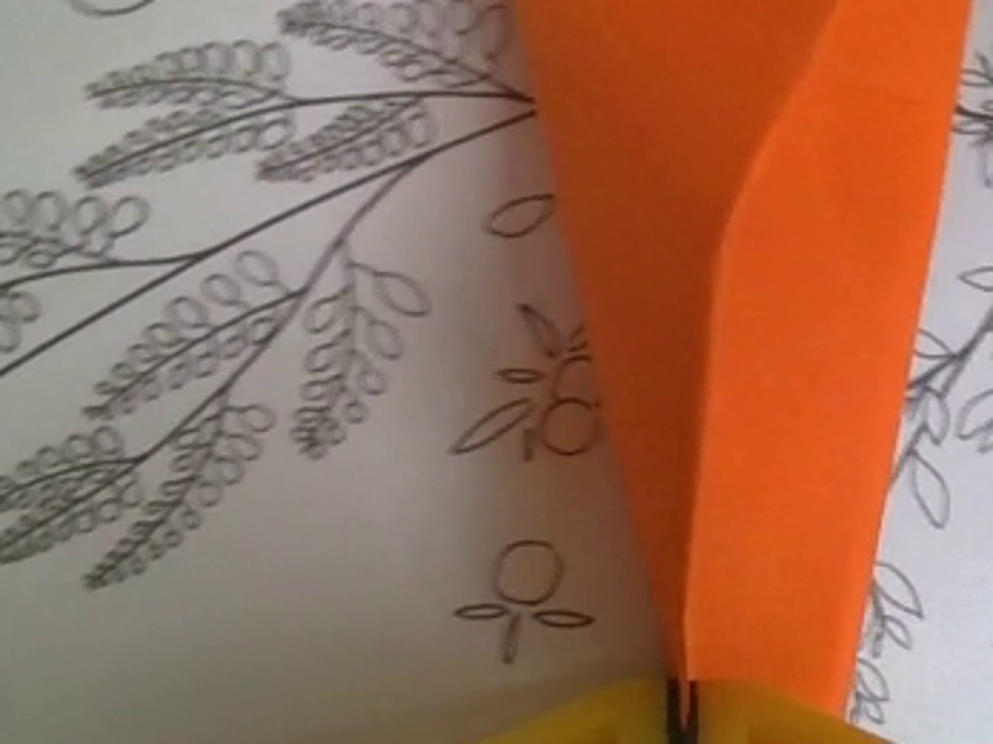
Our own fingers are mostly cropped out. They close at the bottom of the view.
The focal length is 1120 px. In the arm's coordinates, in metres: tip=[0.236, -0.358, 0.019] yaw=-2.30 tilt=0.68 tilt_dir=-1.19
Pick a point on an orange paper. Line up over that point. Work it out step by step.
Orange paper: at (725, 155)
Spot straight below the gripper: (668, 727)
Gap right in the image ≈ 0.001 m
Gap up in the image ≈ 0.048 m
Image right, in the arm's axes = (cos(yaw), sin(yaw)) = (cos(-2.30), sin(-2.30)) = (-0.666, -0.746)
Image up, in the arm's axes = (-sin(yaw), cos(yaw)) = (0.746, -0.666)
Move = gap right * image right + gap up * image up = 0.001 * (-0.666, -0.746) + 0.048 * (0.746, -0.666) = (0.035, -0.033) m
Target = tip + move = (0.236, -0.358) + (0.035, -0.033) = (0.271, -0.391) m
Distance to move = sqrt(0.035^2 + (-0.033)^2) = 0.048 m
Lined up before moving (within 0.02 m)? 0.048 >= 0.02, so no
